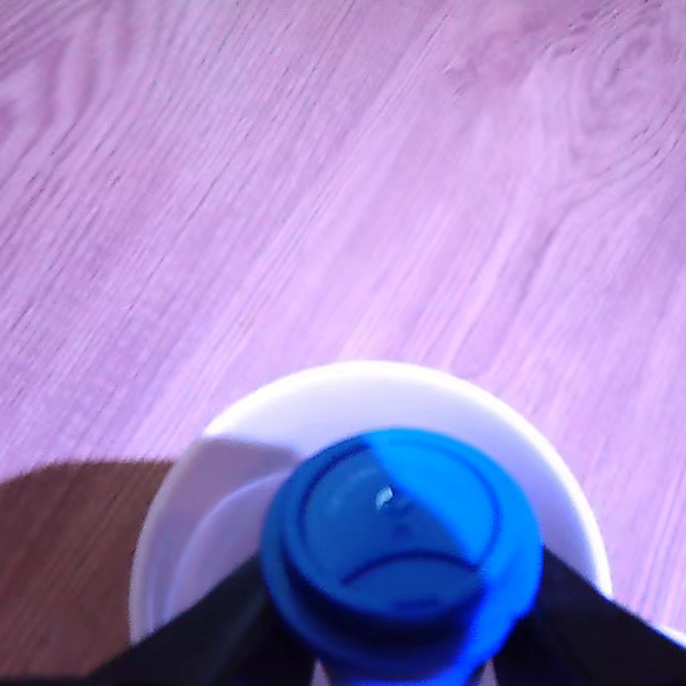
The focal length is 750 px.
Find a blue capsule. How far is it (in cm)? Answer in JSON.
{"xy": [401, 534], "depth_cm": 8.4}
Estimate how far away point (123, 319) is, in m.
0.23
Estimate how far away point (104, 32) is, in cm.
28.5
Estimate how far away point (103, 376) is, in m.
0.23
